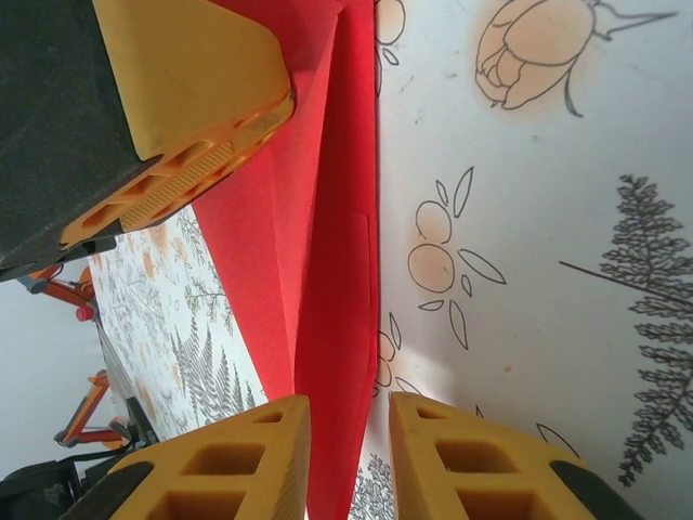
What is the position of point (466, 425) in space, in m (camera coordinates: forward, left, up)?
(0.075, -0.021, -0.029)

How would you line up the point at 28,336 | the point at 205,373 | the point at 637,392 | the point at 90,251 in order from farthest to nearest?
the point at 28,336 → the point at 205,373 → the point at 90,251 → the point at 637,392

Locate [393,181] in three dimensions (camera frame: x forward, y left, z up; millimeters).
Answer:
(95, -10, 17)

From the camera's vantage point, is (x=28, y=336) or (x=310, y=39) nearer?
(x=310, y=39)

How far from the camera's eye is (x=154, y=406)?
0.42m

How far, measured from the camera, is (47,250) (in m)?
0.09

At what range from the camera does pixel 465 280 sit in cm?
8.5

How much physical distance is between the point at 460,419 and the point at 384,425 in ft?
0.15

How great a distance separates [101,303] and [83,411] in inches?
10.25

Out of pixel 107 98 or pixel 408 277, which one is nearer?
pixel 107 98

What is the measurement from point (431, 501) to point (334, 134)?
7.8 centimetres

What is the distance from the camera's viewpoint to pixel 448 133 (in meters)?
0.08

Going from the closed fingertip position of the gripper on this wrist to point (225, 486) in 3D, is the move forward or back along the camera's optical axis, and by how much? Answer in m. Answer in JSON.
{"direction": "back", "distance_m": 0.034}

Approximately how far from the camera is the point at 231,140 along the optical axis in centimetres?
10.6

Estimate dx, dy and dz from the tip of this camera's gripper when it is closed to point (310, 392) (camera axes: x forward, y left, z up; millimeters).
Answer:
(29, 11, -4)

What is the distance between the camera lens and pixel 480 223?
80mm

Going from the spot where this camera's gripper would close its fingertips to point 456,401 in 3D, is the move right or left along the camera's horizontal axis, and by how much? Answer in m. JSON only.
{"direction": "right", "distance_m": 0.024}

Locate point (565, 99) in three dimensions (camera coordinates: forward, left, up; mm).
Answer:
(63, -32, 24)

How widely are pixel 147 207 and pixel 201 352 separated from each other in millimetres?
144

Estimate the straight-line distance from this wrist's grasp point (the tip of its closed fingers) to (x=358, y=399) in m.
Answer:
0.02

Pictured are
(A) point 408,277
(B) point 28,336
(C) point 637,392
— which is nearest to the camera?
(C) point 637,392

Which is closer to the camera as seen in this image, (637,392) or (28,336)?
(637,392)

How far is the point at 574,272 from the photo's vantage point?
2.67 inches

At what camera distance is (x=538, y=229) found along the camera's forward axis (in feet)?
0.23

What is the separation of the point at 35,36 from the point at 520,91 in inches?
3.27

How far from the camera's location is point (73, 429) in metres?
0.69

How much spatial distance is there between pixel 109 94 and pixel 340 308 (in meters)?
0.07
